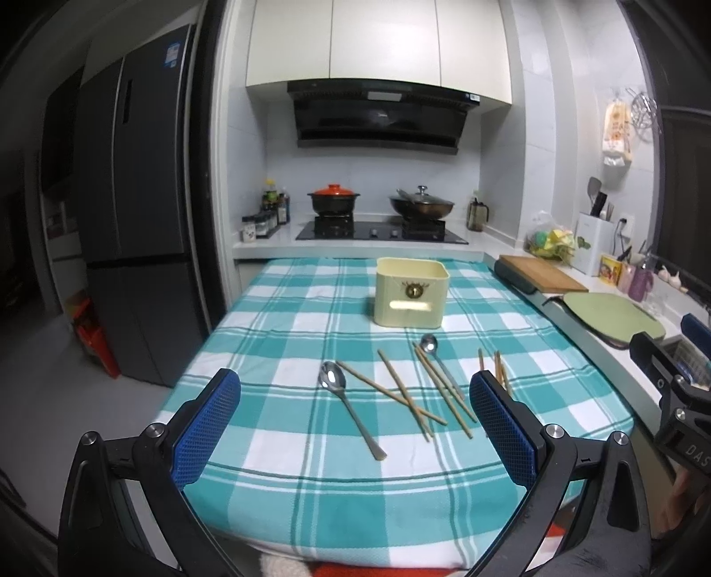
Q: what is distance of the surface at x=260, y=227 to the camera
(in mm) Answer in JSON.
A: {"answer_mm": 1106}
Q: Give the 3D distance separating the surface at x=260, y=227 and the surface at x=463, y=298. (in mm) Answer in JSON.
A: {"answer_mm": 855}
Q: Is the surface at x=249, y=105 less than 500 mm out from the lens? Answer in JSON.
A: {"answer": false}
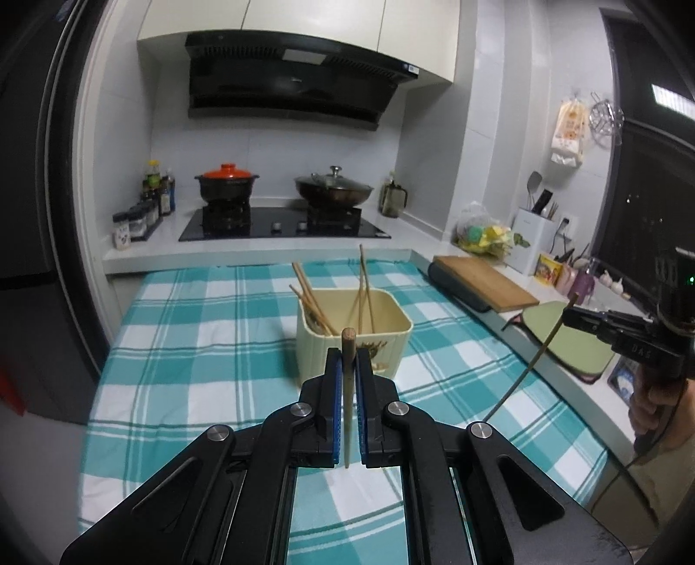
Q: what is distance of the surface at x=532, y=433 to the camera
(in mm) Answer in JSON.
A: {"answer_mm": 339}
Q: Give the 3D distance separating the surface at x=350, y=170 and the surface at x=392, y=182. (in mm) Answer in JSON.
A: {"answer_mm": 220}
Q: Is the surface at x=350, y=170 less than 3000 mm out from the lens? Answer in JSON.
A: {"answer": true}
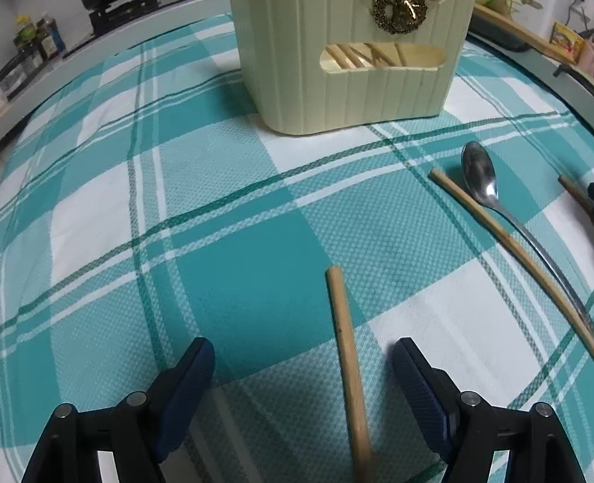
Q: what is distance of the surface at x=183, y=222 to the camera
(in mm) Answer in JSON.
A: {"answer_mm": 151}
Q: Give the 3D distance separating the surface at x=344, y=114 and the surface at x=183, y=222. (in mm) Answer in JSON.
A: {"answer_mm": 124}
Q: Is the surface at x=464, y=354 less than 50 mm out from the lens? Answer in JSON.
A: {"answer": false}
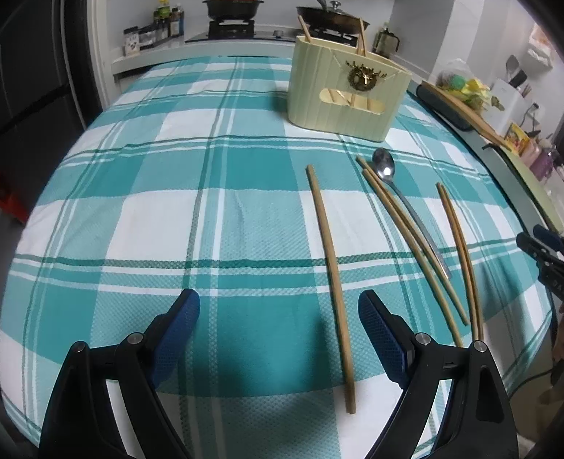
Q: what is distance of the surface at x=426, y=161 to the camera
(in mm) Answer in JSON.
A: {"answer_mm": 305}
Q: Give the 3D distance separating the surface at x=256, y=102 and the surface at x=284, y=119. (in mm) Answer in JSON.
A: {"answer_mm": 70}
Q: Is the surface at x=209, y=329 less than 50 mm out from the lens? Answer in JSON.
A: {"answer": false}
